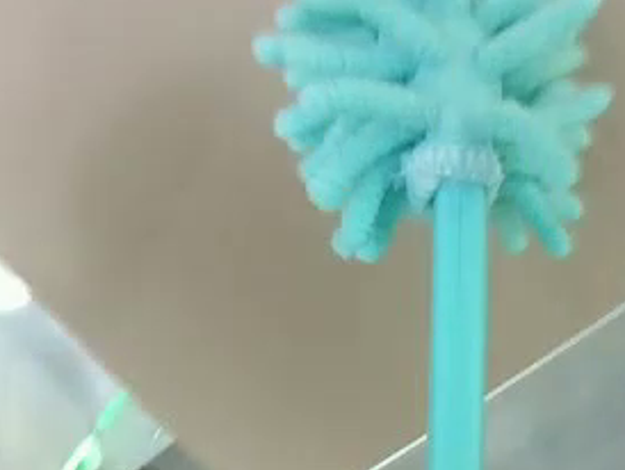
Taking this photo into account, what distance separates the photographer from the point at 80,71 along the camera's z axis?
45.4cm

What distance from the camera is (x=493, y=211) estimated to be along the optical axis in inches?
6.06

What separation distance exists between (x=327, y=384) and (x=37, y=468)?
0.773 feet

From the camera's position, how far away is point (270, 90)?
439mm

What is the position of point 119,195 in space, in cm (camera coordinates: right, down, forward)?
(-11.1, -2.5, 47.6)

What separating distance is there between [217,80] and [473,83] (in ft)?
1.031

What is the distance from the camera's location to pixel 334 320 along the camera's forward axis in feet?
1.569

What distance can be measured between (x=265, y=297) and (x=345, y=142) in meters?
0.337

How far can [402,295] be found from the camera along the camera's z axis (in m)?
0.463

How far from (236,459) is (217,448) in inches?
0.55

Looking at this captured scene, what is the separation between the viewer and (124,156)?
1.533 ft

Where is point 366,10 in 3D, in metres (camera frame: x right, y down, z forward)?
(0.009, -0.042, 0.150)

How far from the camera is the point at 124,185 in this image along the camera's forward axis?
0.475 metres

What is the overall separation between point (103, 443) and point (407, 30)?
532mm

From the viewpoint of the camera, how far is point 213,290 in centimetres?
48.6

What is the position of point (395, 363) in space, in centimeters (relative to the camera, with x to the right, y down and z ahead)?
(4.8, 7.5, 47.9)

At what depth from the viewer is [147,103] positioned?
45.4 centimetres

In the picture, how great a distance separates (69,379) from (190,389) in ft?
0.567
